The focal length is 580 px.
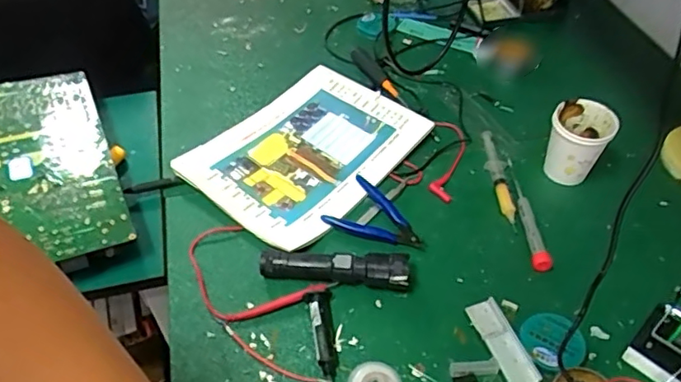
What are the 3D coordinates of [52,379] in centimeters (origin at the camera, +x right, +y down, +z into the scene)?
(-14.9, 9.8, 30.0)

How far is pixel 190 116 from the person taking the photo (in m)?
0.868

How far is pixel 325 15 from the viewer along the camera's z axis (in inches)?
42.64

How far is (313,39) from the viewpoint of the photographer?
99.5cm

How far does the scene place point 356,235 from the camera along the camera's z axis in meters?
0.694

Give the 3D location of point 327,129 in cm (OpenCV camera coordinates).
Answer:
(-1.8, -8.6, 81.1)

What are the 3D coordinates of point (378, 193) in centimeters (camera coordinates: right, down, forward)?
(4.7, 0.4, 71.9)

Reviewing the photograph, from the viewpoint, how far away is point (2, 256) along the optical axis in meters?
0.303

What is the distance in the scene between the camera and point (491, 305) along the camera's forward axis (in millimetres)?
622

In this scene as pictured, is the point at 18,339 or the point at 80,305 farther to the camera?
the point at 80,305

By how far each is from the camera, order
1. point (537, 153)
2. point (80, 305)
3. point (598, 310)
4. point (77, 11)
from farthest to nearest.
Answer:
point (77, 11) → point (537, 153) → point (598, 310) → point (80, 305)

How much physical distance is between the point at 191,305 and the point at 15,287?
0.336 meters

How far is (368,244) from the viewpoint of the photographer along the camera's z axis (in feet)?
2.252

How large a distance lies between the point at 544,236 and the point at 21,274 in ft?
1.911

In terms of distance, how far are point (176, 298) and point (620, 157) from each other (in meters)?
0.609

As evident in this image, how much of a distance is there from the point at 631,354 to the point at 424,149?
1.148 ft

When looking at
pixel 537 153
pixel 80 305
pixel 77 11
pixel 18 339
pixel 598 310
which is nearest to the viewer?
pixel 18 339

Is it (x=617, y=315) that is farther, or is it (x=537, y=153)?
(x=537, y=153)

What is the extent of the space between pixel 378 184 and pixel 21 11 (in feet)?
2.223

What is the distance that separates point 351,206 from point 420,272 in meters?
0.122

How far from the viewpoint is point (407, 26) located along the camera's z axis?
1.037 meters

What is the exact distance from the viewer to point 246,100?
0.876 m
